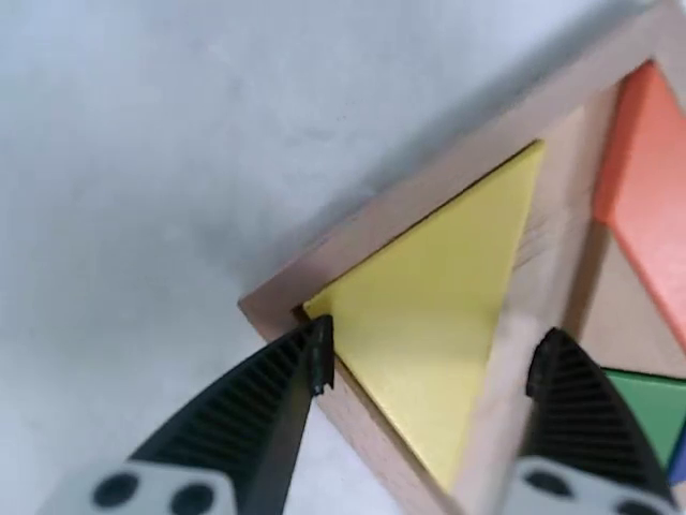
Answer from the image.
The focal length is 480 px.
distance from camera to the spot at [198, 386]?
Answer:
13.6 cm
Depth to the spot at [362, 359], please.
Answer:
13.3 cm
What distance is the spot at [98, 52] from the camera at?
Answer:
11.1 cm
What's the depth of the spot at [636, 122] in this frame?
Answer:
11.5 cm
